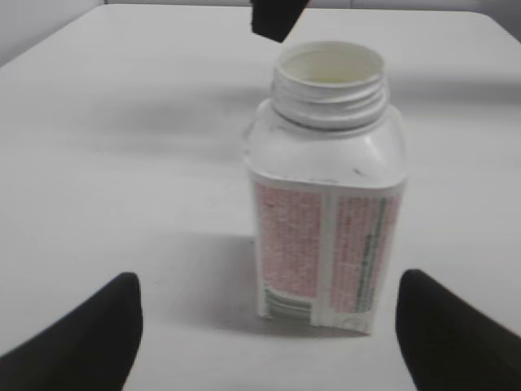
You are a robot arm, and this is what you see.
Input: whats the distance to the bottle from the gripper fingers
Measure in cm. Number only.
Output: 4.2
